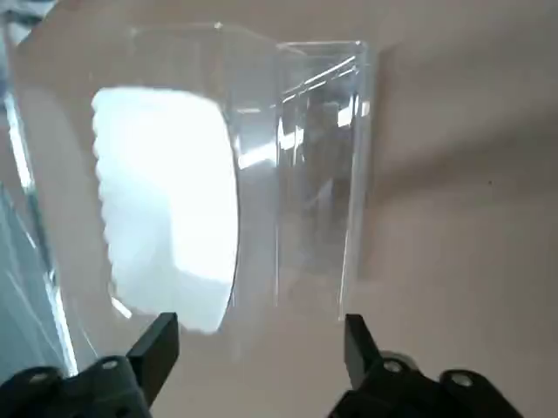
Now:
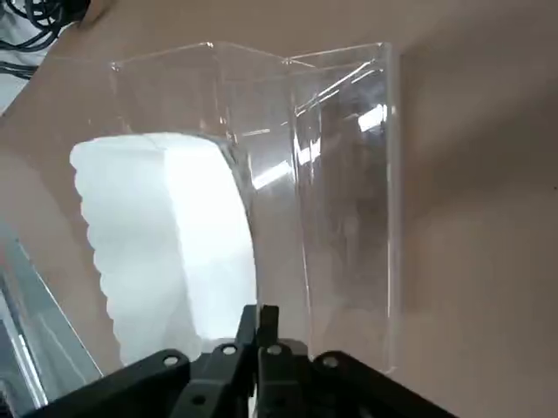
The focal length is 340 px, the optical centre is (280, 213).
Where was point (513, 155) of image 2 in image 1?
[459, 152]
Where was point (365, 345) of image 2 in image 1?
[323, 309]
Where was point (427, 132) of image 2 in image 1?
[392, 125]
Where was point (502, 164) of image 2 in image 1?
[450, 159]
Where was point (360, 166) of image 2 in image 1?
[333, 150]
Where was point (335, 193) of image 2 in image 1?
[309, 172]
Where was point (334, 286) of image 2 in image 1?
[301, 255]
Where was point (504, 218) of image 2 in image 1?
[447, 205]
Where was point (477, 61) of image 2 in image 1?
[437, 68]
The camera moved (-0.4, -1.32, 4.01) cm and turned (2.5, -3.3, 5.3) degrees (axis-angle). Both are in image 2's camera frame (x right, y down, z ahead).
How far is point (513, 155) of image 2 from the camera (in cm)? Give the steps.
Match in image 1: (459, 152)
Lens distortion: small
Corrected for the turn = (459, 152) rotated by (-2.5, 3.3, -5.3) degrees = (477, 148)
Shift in x = 477 - 513 = -36 px
Pixels from centre = 477 - 280 = 197 px
Depth = (focal length · move right - pixels from centre · move ahead) / shift = (340 · (-0.4) - 197 · 4.01) / (-36) = (-136 - 789.97) / (-36) = -925.97 / (-36) = 25.7 cm
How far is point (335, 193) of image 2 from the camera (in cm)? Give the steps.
Match in image 1: (309, 172)
Lens distortion: small
Corrected for the turn = (309, 172) rotated by (-2.5, 3.3, -5.3) degrees = (325, 183)
Shift in x = 325 - 335 = -10 px
Pixels from centre = 325 - 280 = 45 px
Depth = (focal length · move right - pixels from centre · move ahead) / shift = (340 · (-0.4) - 45 · 4.01) / (-10) = (-136 - 180.45) / (-10) = -316.45 / (-10) = 31.6 cm
